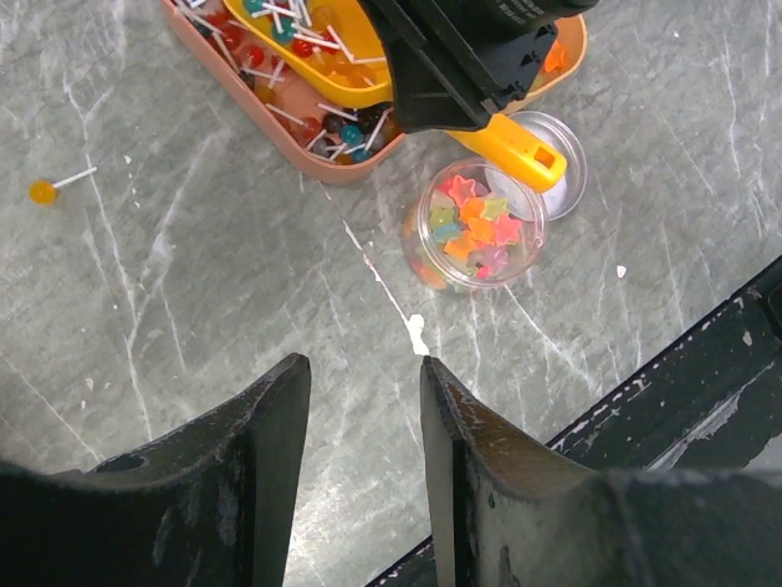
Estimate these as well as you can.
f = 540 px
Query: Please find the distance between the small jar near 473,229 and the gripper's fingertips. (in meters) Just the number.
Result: 0.235
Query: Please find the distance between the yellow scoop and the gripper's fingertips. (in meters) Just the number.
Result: 0.201
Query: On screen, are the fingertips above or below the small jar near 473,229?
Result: below
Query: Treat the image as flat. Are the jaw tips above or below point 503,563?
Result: above
